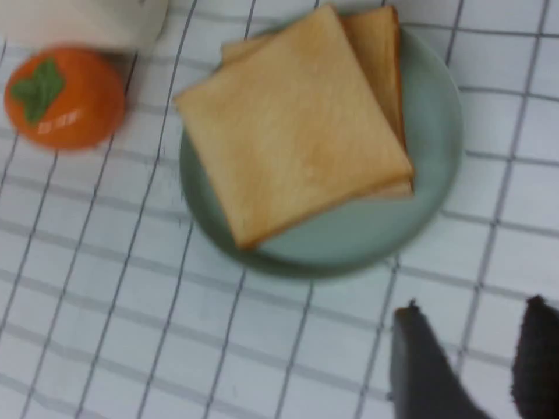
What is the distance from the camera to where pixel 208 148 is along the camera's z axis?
34.0cm

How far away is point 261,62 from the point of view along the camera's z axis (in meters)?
0.325

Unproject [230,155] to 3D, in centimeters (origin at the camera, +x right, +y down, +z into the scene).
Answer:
(-3.1, -3.5, 33.5)

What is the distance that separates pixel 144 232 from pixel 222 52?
14.4 centimetres

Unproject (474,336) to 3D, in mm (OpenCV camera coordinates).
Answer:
(113, 73, 309)

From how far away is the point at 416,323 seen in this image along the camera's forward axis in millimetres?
101

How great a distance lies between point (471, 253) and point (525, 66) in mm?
115

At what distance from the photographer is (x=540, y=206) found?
0.307 m

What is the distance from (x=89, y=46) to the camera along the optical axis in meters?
0.387

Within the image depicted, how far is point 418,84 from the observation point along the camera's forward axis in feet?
1.092

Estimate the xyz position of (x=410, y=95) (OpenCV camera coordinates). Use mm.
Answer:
(83, -72, 337)

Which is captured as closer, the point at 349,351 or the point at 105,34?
the point at 349,351

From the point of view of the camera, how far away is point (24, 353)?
0.413 m

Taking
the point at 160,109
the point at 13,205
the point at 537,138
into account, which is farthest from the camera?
the point at 13,205

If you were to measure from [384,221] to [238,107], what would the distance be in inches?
4.56

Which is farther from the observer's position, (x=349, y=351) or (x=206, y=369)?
(x=206, y=369)

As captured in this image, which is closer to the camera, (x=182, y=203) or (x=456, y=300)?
(x=456, y=300)

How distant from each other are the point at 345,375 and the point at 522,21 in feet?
0.786

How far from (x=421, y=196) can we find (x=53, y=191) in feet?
0.959

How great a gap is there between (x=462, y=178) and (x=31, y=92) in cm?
30.1

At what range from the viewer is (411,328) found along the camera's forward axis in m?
0.099

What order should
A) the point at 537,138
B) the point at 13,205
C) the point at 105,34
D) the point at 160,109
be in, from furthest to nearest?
the point at 13,205, the point at 160,109, the point at 105,34, the point at 537,138

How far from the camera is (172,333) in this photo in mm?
374
